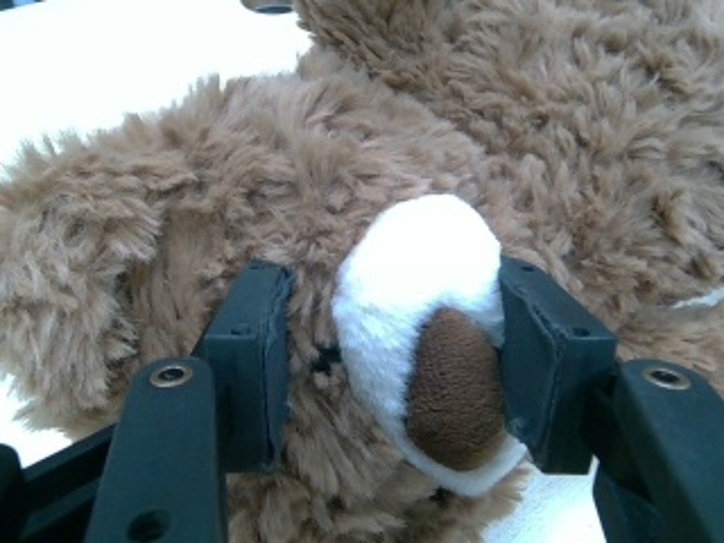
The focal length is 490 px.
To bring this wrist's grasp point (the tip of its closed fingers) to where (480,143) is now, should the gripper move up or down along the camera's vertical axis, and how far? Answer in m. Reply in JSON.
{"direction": "up", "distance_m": 0.036}

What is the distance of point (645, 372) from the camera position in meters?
0.064

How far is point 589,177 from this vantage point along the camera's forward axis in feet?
0.405

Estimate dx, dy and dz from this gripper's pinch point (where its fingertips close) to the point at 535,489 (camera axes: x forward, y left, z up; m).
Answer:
(0.046, -0.050, -0.063)

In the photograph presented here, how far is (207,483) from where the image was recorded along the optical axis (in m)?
0.049

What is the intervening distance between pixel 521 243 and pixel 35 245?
0.097 meters

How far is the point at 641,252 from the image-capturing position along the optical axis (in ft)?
0.407

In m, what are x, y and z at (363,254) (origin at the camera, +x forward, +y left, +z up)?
(0.080, 0.000, 0.003)

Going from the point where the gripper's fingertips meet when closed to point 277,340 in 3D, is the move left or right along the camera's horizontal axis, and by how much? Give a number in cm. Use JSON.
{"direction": "left", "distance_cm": 1.9}

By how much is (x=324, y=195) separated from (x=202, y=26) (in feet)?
0.992

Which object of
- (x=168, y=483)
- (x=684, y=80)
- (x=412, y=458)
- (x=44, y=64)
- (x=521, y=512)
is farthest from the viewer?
(x=44, y=64)

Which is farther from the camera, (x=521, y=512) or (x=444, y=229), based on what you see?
(x=521, y=512)

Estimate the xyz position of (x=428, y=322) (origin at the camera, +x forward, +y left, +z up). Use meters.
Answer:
(0.077, -0.010, -0.008)

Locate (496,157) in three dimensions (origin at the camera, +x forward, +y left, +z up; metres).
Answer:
(0.109, -0.029, 0.025)

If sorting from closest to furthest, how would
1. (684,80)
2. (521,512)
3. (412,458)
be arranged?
(412,458), (684,80), (521,512)

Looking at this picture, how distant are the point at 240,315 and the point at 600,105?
0.107 meters

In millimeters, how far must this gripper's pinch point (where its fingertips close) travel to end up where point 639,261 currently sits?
63

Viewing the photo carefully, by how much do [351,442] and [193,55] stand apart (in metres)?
0.296

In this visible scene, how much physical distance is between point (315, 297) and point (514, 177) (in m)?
0.055

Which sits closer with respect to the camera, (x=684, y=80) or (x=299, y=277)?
(x=299, y=277)

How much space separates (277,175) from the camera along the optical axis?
0.284 ft

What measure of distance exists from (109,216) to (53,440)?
0.360 ft

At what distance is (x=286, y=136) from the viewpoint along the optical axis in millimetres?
90

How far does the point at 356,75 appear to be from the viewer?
11.0 centimetres

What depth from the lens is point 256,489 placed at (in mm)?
92

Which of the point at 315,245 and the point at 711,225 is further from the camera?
the point at 711,225

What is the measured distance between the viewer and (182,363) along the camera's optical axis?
66mm
